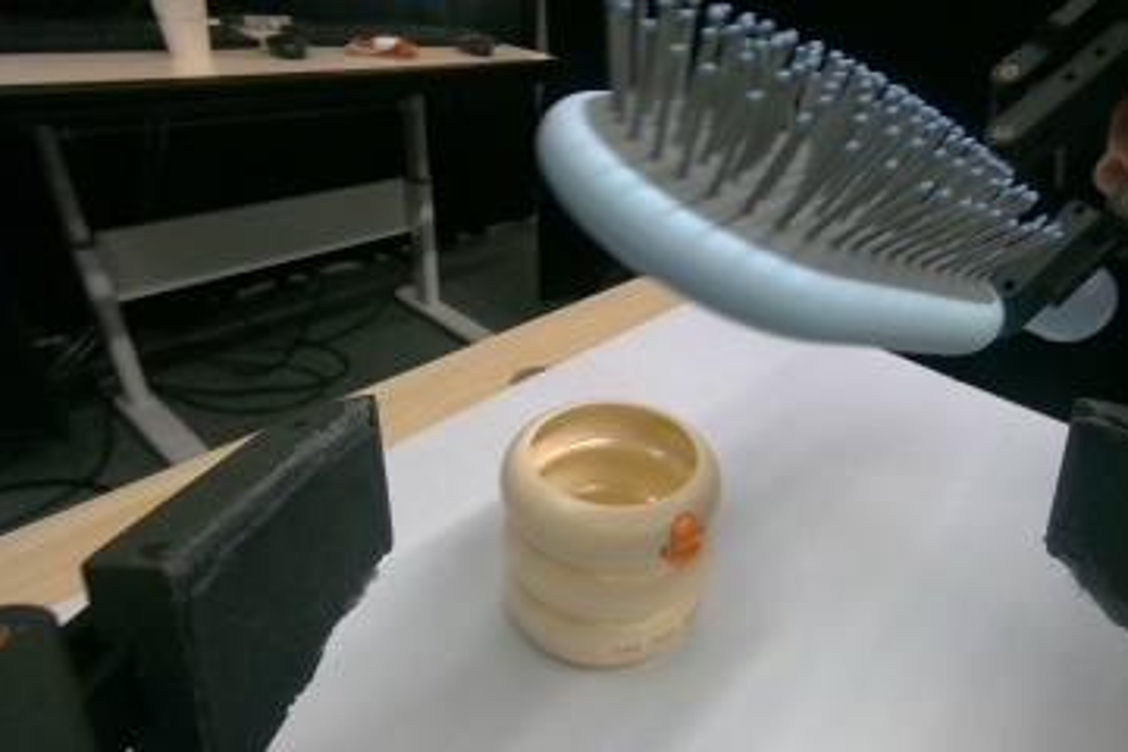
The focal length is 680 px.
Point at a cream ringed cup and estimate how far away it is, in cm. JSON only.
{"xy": [609, 531], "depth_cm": 28.1}
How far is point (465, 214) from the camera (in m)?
2.328
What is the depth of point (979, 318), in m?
0.142
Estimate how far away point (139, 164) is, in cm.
139.1
